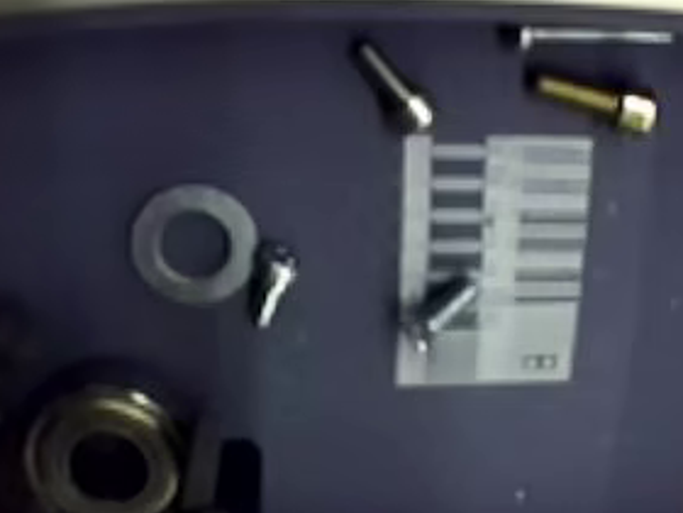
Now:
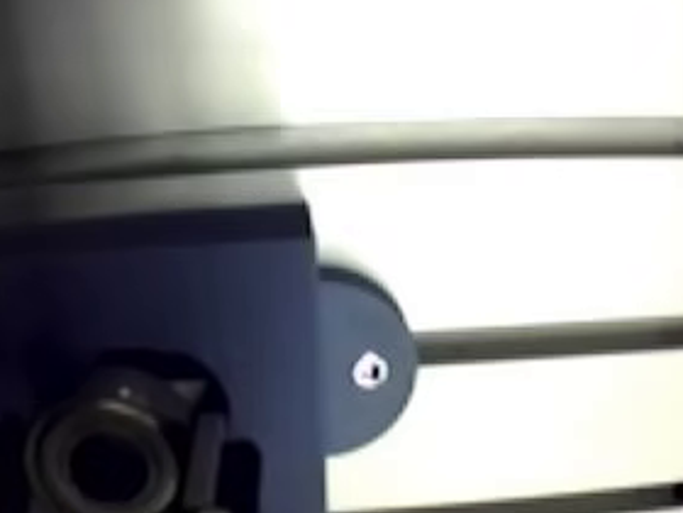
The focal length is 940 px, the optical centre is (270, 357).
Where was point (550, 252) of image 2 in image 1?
out of view
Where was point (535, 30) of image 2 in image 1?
out of view
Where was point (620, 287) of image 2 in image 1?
out of view
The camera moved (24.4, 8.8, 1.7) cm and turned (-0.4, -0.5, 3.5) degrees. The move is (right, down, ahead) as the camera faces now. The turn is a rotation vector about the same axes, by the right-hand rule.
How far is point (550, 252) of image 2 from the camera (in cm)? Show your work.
In image 1: out of view, so can't triangulate
Depth by eye ≈ 21.0 cm
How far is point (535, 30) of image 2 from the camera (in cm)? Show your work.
In image 1: out of view, so can't triangulate
Depth by eye ≈ 18.7 cm
